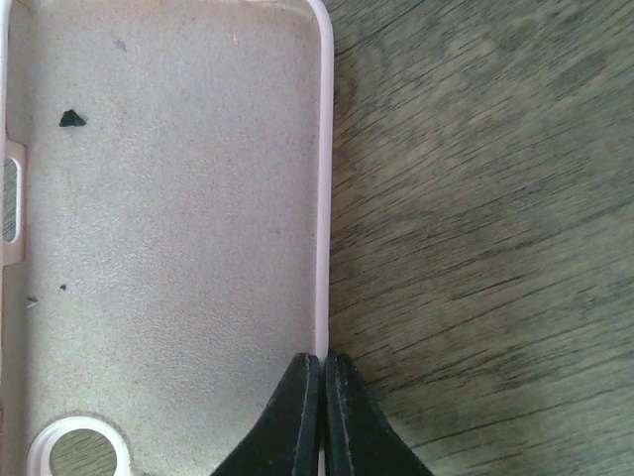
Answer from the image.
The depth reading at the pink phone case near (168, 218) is 10.8 centimetres.
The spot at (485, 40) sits 8.5 centimetres from the camera.
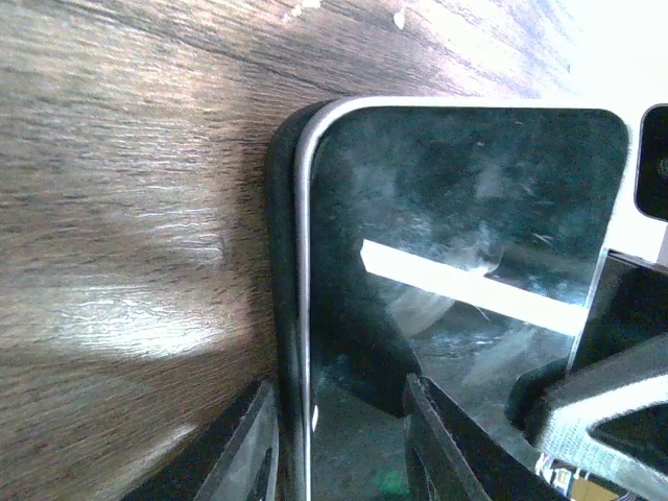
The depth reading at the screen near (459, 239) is 10.2 centimetres.
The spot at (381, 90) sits 10.6 centimetres from the camera.
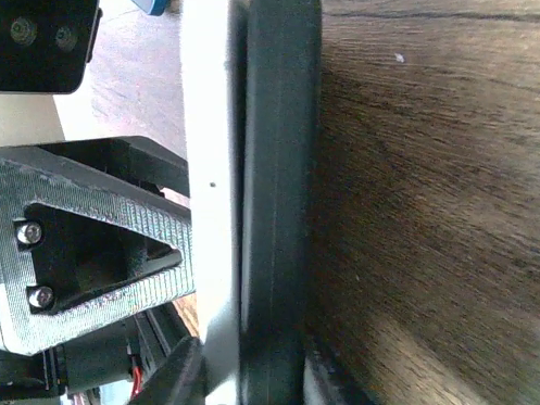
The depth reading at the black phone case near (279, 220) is 7.2 centimetres.
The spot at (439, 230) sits 9.6 centimetres from the camera.
